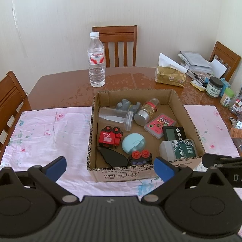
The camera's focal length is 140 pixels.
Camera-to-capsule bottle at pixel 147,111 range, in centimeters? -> Roughly 37.4 cm.
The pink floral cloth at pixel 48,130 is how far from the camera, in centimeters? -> Maybe 38.5 cm.
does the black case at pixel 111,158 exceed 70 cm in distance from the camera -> No.
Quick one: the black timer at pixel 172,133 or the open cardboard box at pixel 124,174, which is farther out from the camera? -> The black timer is further away.
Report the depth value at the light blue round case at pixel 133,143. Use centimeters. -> That's 31.9 cm.
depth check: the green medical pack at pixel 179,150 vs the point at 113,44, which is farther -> I think the point at 113,44.
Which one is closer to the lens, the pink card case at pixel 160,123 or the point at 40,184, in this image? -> It looks like the point at 40,184 is nearer.
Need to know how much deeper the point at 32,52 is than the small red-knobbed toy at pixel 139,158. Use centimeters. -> 74.5 cm more distance.
